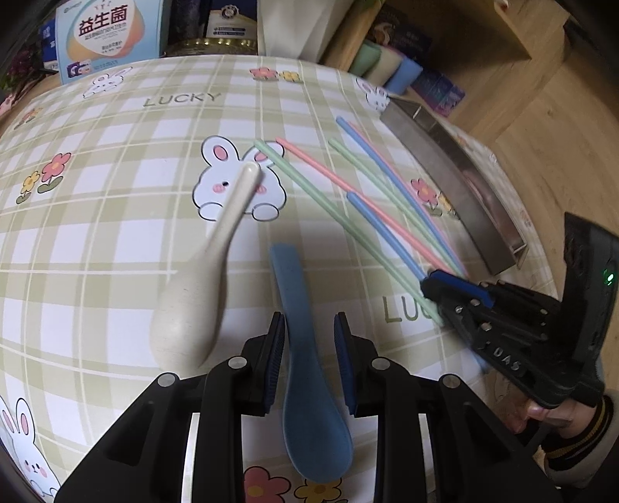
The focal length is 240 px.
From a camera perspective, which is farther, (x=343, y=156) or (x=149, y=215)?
(x=343, y=156)

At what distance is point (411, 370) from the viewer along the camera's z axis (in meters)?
0.15

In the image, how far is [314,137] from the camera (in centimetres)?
22.7

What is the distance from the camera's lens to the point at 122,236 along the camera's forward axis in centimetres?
12.6

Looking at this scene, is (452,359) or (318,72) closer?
(452,359)

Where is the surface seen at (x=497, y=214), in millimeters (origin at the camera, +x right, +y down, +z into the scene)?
(279, -63, 265)

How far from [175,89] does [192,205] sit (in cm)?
19.7

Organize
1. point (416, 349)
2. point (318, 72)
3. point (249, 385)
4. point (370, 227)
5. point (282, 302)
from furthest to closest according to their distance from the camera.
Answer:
1. point (318, 72)
2. point (370, 227)
3. point (416, 349)
4. point (282, 302)
5. point (249, 385)

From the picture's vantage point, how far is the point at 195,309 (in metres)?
0.11

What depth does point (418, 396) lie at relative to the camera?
0.06 m

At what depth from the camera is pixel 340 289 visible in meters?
0.16

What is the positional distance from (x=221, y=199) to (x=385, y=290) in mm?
138

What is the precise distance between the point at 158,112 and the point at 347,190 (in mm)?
217

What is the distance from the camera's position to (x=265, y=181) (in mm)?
181

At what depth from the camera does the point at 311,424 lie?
9.8 cm

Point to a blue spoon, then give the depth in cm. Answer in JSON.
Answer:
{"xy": [310, 406], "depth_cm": 10.3}

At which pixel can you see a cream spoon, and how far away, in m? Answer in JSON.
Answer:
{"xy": [201, 279], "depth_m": 0.120}

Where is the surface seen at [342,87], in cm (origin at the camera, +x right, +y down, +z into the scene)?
(5.7, -27.7, 31.4)

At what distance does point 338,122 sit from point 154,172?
210 mm
